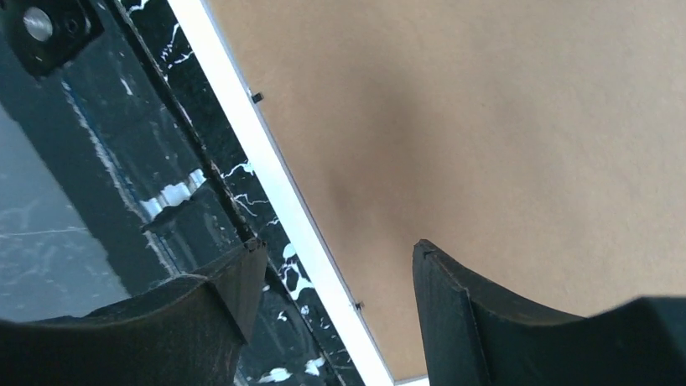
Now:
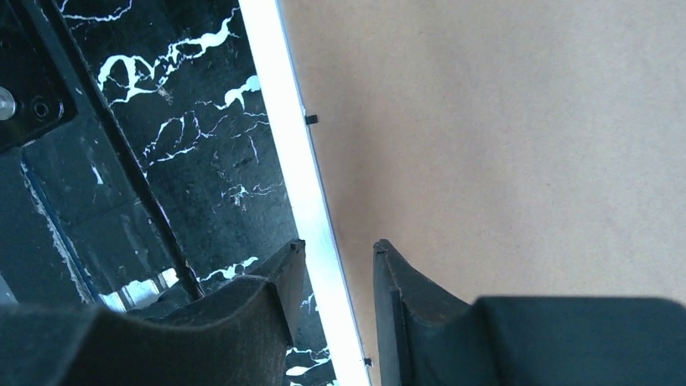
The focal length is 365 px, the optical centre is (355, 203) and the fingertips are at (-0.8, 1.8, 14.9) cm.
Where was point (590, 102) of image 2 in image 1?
out of view
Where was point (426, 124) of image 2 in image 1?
out of view
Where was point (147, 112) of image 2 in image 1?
[160, 15]
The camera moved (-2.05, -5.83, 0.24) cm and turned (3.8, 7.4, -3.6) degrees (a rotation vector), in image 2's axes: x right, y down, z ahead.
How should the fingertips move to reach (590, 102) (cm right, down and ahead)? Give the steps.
Match in image 1: out of view, so can't triangulate
Estimated depth ≈ 17.5 cm
Right of the camera = (x - centre x) * depth / focal length = (590 - 355) * 17.5 / 365 = 11.3 cm
Down from the camera = (y - centre y) * depth / focal length = (102 - 203) * 17.5 / 365 = -4.8 cm
From the fingertips = (right, down, depth) - fingertips = (11.3, -4.8, 17.5) - (-0.8, 1.8, 14.9) = (12.1, -6.6, 2.6) cm
Between the fingers? no
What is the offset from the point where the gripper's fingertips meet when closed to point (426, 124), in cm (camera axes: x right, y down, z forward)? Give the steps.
Match in image 1: out of view, so can't triangulate
Estimated depth ≈ 18.6 cm
Right of the camera = (x - centre x) * depth / focal length = (426 - 355) * 18.6 / 365 = 3.6 cm
Down from the camera = (y - centre y) * depth / focal length = (124 - 203) * 18.6 / 365 = -4.0 cm
From the fingertips = (right, down, depth) - fingertips = (3.6, -4.0, 18.6) - (-0.8, 1.8, 14.9) = (4.4, -5.8, 3.7) cm
Between the fingers? no
